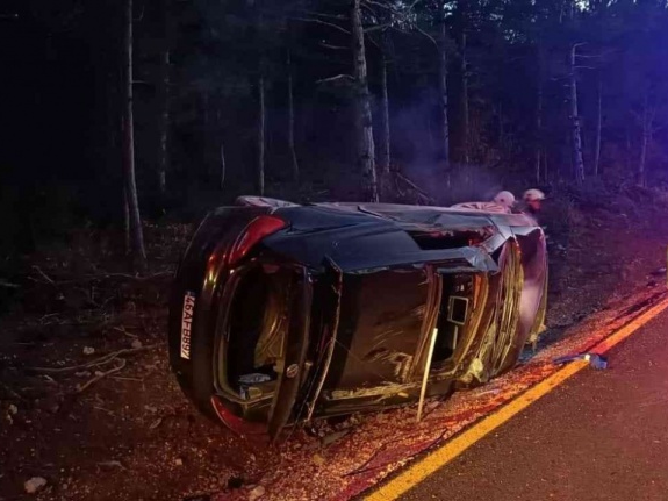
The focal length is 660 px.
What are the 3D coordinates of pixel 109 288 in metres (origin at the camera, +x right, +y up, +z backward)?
(-2.91, -0.50, -8.65)

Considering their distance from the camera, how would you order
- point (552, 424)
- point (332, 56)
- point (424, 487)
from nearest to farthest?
point (424, 487) → point (552, 424) → point (332, 56)

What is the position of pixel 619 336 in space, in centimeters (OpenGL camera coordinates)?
(274, -83, -619)

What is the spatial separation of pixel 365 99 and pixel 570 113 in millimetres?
18901

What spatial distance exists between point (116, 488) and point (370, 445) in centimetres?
159

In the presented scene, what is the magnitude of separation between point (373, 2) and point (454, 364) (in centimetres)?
1071

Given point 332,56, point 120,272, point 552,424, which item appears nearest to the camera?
point 552,424

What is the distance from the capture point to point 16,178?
15.6 metres

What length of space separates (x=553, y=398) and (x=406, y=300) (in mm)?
1397

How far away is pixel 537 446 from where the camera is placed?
3.85 meters

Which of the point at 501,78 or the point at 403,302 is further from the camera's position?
the point at 501,78

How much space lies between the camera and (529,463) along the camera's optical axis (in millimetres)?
3654

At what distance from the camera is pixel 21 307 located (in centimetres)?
794

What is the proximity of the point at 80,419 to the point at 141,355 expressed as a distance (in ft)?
4.40

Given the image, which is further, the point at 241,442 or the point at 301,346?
the point at 241,442

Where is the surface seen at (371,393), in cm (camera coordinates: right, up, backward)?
(24, -94, -429)

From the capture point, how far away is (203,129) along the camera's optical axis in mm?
23091

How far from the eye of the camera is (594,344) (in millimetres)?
5971

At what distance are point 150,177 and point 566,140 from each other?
79.4 feet

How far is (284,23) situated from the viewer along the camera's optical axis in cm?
1771

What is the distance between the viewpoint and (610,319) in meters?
7.19

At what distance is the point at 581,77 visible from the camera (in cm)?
3333

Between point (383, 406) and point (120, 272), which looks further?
point (120, 272)
